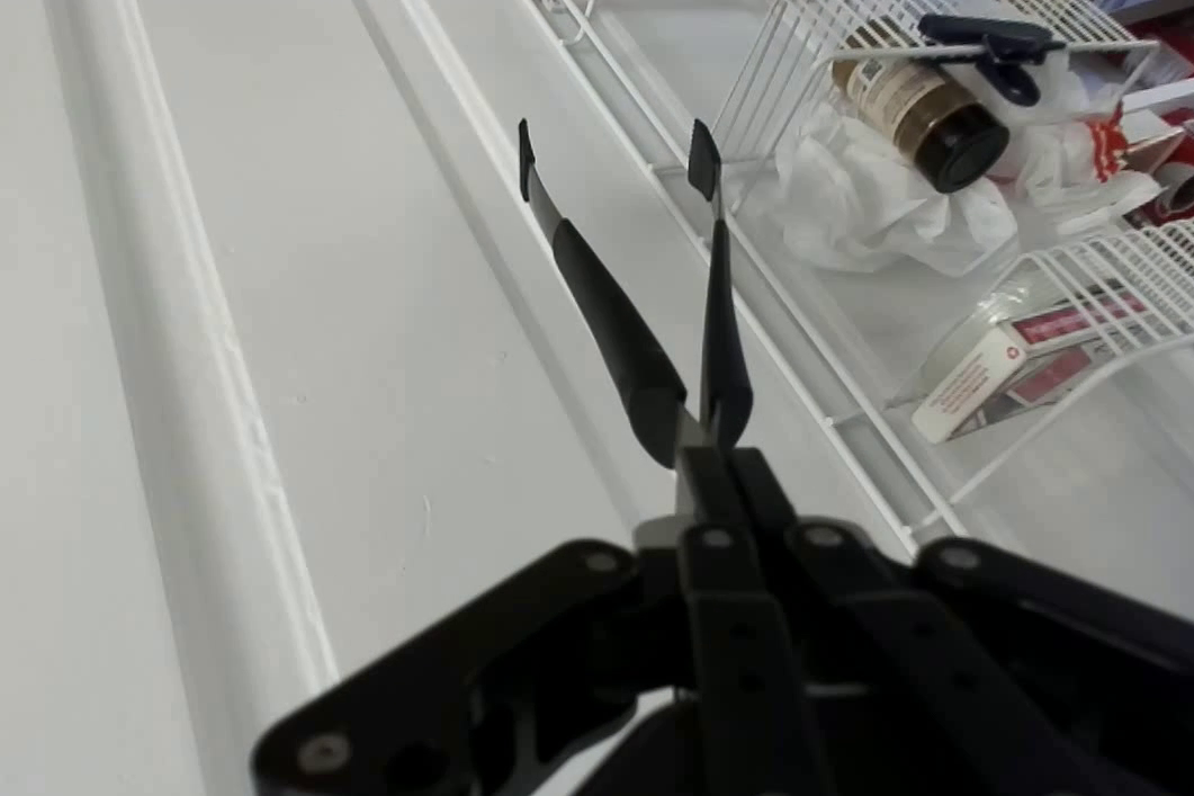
range to the brown jar at pixel (919,108) - 43.9 centimetres
spatial distance the black lid at pixel (964,144) to the brown jar at pixel (919,108) - 3.2 centimetres
the brown jar at pixel (919,108) real-world length - 8.9 centimetres
